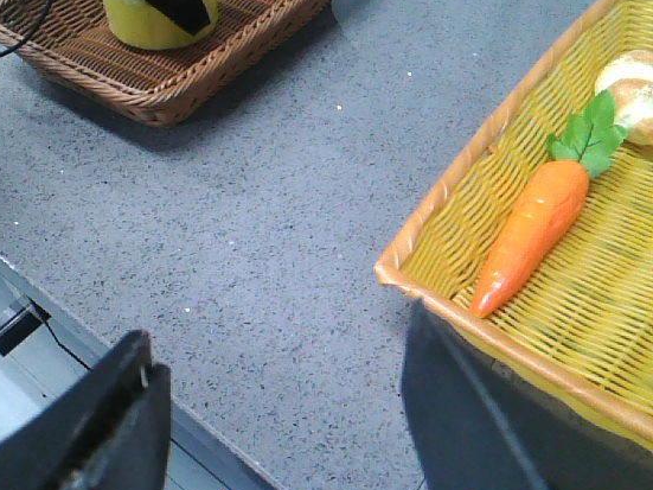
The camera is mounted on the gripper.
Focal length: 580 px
Say whether the arm needs to shift left or right to align with the toy carrot.
right

How much approach distance remains between the fingertips and the toy carrot, in cm? Digits only.
26.6

Approach-axis distance from fingertips to the yellow woven basket at (575, 331), please. Use cm. Digits only.
21.5

For the yellow woven basket at (575, 331), what's the left/right correction for the gripper, in cm? Digits only. Count right as positive.
+18.2

